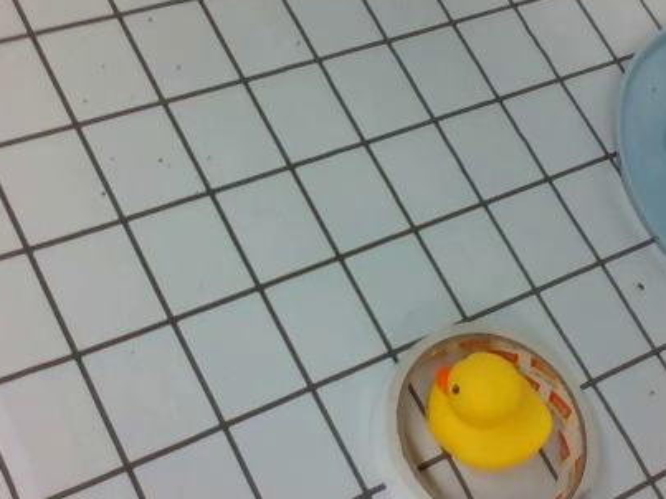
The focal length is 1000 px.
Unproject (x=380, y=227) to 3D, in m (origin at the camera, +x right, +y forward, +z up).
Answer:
(0.020, 0.419, 0.009)

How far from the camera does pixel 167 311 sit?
14.88 inches

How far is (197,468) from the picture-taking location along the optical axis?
356 millimetres

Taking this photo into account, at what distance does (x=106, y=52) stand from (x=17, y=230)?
9.0 centimetres

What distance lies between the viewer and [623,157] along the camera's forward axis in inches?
18.35

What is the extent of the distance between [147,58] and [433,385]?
0.595 ft

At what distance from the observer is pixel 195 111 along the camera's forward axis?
419 mm

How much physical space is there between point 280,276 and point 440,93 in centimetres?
12.4

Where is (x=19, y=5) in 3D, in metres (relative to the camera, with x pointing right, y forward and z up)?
(-0.129, 0.418, 0.100)

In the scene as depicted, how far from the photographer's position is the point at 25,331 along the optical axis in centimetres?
36.1

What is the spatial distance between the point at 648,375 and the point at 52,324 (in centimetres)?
24.5

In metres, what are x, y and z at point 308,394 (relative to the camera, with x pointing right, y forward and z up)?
(-0.009, 0.379, -0.055)

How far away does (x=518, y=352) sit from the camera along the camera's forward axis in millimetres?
397

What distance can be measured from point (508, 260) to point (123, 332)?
166mm

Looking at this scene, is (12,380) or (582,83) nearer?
(12,380)

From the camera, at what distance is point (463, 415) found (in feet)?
1.203

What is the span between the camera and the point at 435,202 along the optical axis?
1.414 ft

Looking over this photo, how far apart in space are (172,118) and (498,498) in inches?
7.90

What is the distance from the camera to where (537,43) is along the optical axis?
19.13 inches
